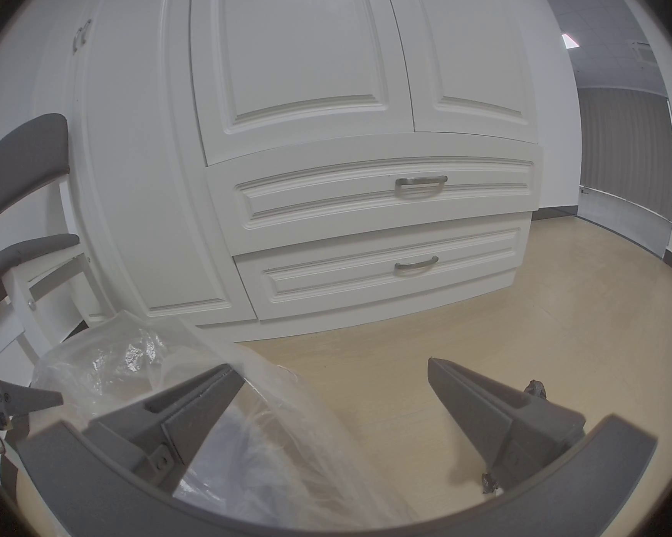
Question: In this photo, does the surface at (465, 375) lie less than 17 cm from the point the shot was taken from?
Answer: yes

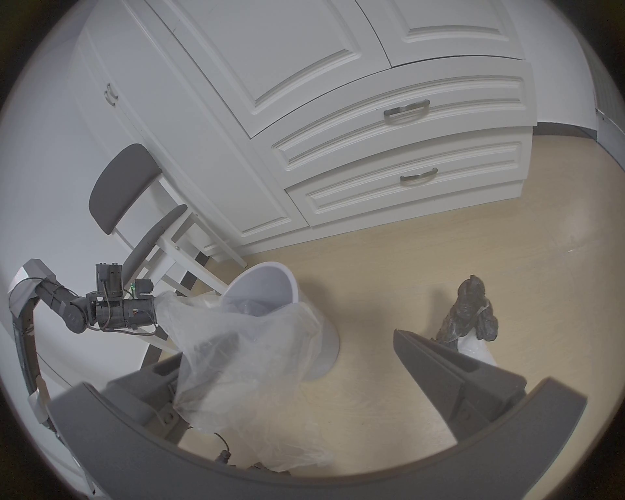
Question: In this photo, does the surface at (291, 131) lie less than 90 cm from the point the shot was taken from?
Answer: yes

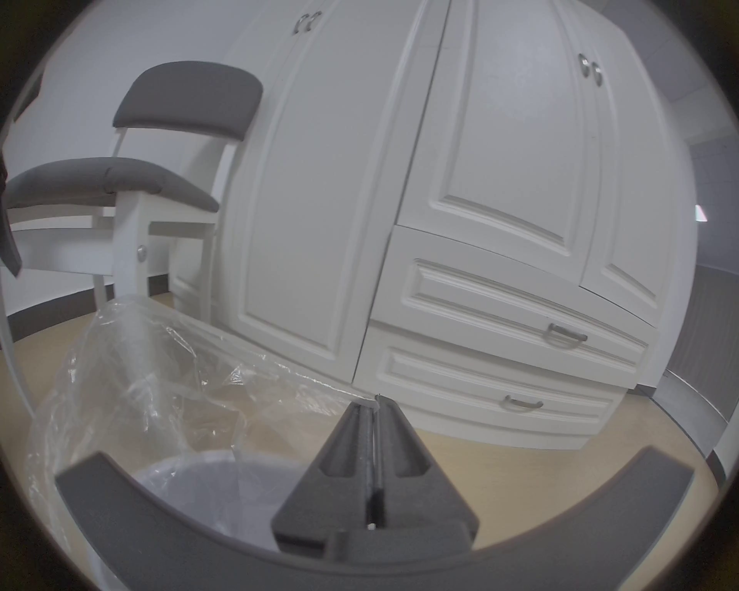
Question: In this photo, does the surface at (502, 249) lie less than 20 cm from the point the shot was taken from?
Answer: no

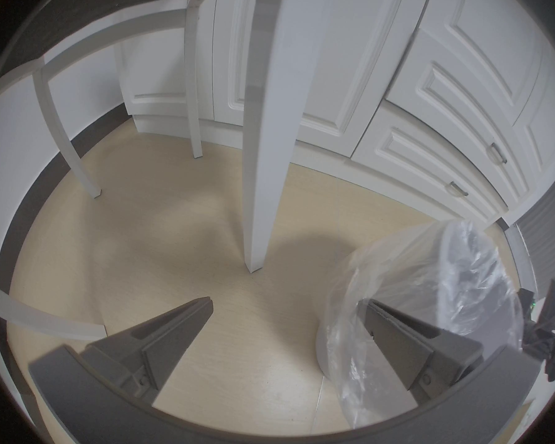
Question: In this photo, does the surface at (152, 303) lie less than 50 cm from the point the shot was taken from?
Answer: yes

